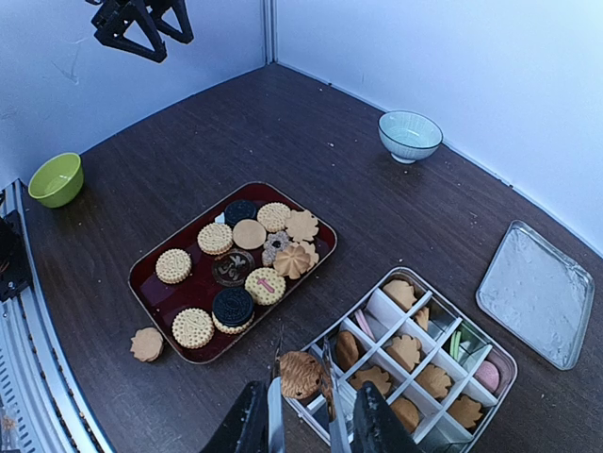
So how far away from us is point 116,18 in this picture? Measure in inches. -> Estimated at 9.7 inches.
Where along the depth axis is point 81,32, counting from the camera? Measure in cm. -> 44.3 centimeters.
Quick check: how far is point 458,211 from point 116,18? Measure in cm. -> roughly 52.7 centimeters
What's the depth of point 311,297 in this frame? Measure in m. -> Close to 0.371 meters.
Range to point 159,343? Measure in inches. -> Approximately 12.2 inches.
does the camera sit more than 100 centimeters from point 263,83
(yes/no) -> no
